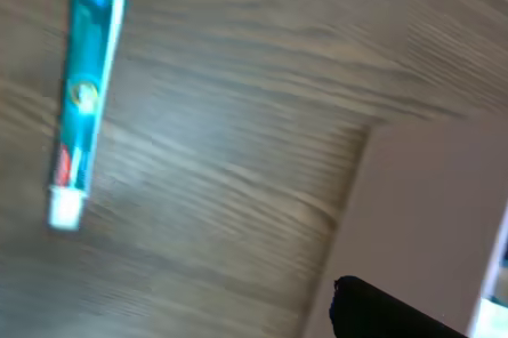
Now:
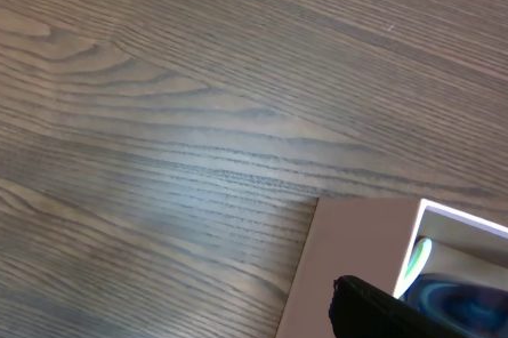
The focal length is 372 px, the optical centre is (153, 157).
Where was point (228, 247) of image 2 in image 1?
[285, 175]
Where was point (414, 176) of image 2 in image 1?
[454, 108]
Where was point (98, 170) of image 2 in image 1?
[152, 87]
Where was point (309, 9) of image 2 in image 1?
out of view
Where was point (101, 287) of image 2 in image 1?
[154, 217]
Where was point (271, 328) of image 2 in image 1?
[320, 256]
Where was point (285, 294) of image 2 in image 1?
[336, 222]
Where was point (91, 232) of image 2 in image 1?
[145, 157]
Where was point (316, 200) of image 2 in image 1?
[368, 128]
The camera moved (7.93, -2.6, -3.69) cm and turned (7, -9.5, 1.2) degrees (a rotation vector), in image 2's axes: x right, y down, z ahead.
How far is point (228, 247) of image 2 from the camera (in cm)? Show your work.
Match in image 1: (285, 175)
Lens distortion: small
With the camera's turn undone = (285, 175) rotated by (-7, 9.5, -1.2) degrees = (363, 221)
Shift in x = 363 - 228 = 135 px
Pixels from centre = 363 - 153 = 210 px
Depth = (focal length × move right - pixels from centre × move ahead) / shift = (372 × 7.93 - 210 × (-3.69)) / 135 = (2949.96 - (-774.9)) / 135 = 3724.86 / 135 = 27.6 cm
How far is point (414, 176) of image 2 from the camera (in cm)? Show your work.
Match in image 1: (454, 108)
Lens distortion: small
With the camera's turn undone = (454, 108) rotated by (-7, 9.5, -1.2) degrees = (568, 141)
Shift in x = 568 - 414 = 154 px
Pixels from centre = 568 - 153 = 415 px
Depth = (focal length × move right - pixels from centre × move ahead) / shift = (372 × 7.93 - 415 × (-3.69)) / 154 = (2949.96 - (-1531.35)) / 154 = 4481.31 / 154 = 29.1 cm
